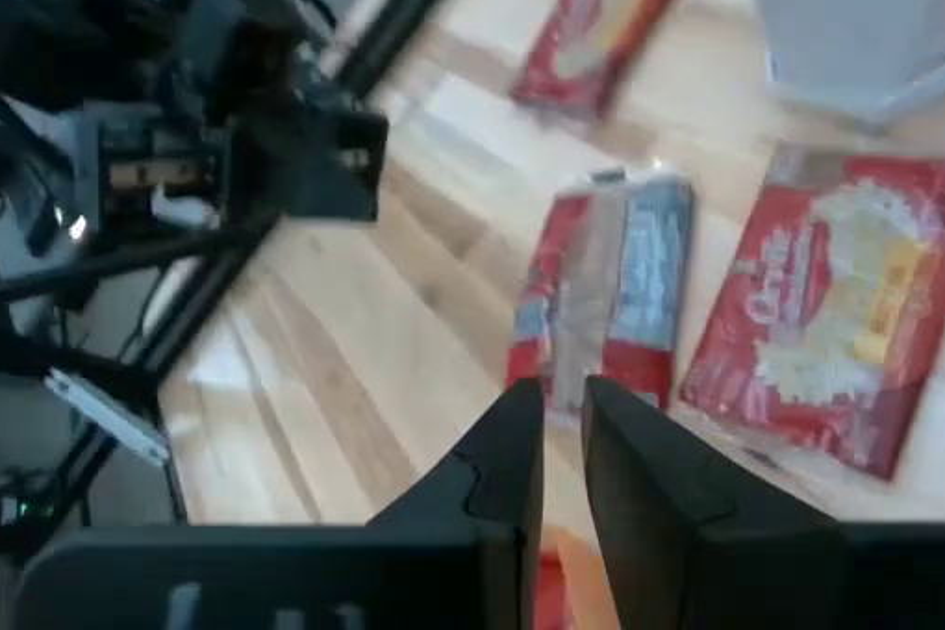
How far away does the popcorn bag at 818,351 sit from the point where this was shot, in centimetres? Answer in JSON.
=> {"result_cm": 29.6}
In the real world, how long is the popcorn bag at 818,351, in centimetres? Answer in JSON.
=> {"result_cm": 15.6}
